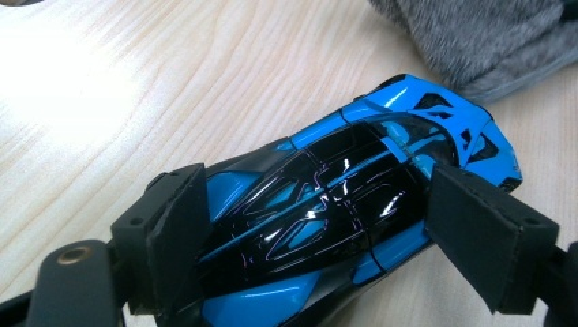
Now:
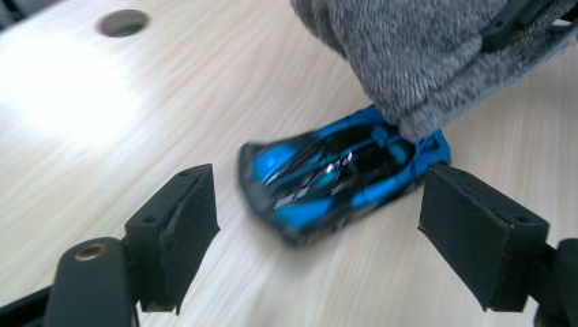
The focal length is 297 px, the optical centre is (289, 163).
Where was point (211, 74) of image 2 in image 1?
[146, 52]
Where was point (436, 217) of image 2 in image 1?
on the gripper
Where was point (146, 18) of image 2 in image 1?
out of view
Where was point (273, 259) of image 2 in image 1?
out of view
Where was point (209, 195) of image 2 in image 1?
on the gripper
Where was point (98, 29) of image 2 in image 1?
out of view
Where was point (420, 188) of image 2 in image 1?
hidden
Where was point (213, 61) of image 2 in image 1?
[150, 34]
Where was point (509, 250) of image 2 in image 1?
on the gripper
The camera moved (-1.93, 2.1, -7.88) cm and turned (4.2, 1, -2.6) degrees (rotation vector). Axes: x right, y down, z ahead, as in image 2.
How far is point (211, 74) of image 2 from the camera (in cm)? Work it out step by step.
In image 1: (146, 52)
Lens distortion: small
With the camera's turn undone = (146, 52) rotated by (-4.2, -1, 2.6) degrees = (148, 69)
Parallax in x = 148 - 211 = -63 px
Pixels from centre = 148 - 289 = -141 px
Depth = (focal length · move right - pixels from centre · move ahead) / parallax = (297 · (-1.93) - (-141) · (-7.88)) / (-63) = (-573.21 - 1111.08) / (-63) = -1684.29 / (-63) = 26.7 cm
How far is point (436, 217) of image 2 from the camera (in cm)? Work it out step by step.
In image 1: it moves with the camera, so can't triangulate
Depth by eye ≈ 8.3 cm
